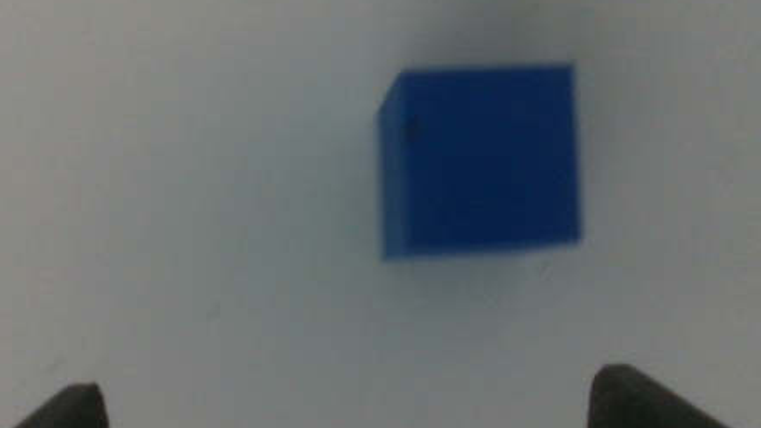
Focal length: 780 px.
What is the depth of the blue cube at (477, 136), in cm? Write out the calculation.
Actual span ~ 5.2 cm
Opposite edges: (475, 69), (482, 252)
Span in pixels = sqrt((482 - 475)**2 + (252 - 69)**2) = 183 px
Distance = focal length * actual span / span in pixels = 780 * 5.2 / 183 = 22.2 cm
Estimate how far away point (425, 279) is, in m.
0.271
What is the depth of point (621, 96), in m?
0.281
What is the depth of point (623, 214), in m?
0.278
